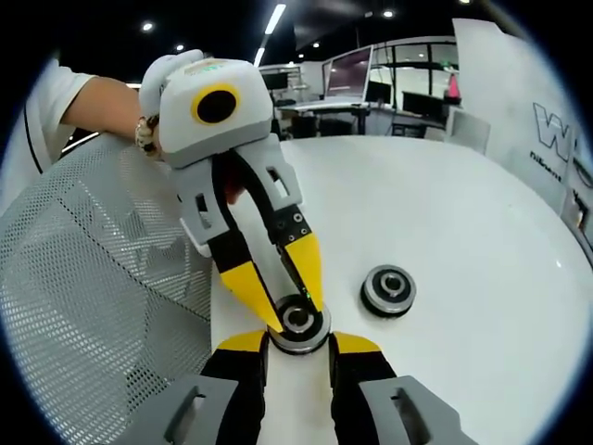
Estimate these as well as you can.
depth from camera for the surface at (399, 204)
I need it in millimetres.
Estimated at 247 mm.
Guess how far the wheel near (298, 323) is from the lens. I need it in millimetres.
Somewhere near 116 mm.
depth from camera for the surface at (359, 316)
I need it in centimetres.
I'd estimate 13.4 cm.
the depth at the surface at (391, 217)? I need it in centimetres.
The depth is 22.5 cm.
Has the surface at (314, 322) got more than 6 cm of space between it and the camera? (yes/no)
Yes.
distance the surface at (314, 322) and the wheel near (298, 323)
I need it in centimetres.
roughly 1.0 cm
